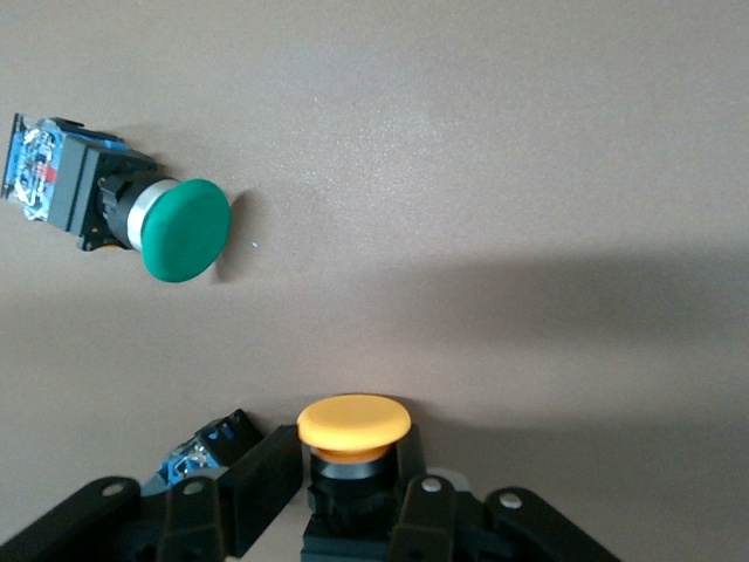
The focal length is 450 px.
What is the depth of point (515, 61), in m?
0.145
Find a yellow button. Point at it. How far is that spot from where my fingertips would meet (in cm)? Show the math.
Where the fingertips would meet: at (347, 447), depth ≈ 16.4 cm
Yellow button: at (352, 427), depth ≈ 13.9 cm
Ahead = object depth - fingertip depth = 13.9 - 16.4 = -2.5 cm
Right of the fingertips ≈ 0.3 cm
Down from the fingertips ≈ -1.5 cm
Total distance = √(ahead² + right² + down²) = √((-2.5)² + 0.3² + (-1.5)²) = 2.9 cm
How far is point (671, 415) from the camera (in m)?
0.144
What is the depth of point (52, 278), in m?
0.201
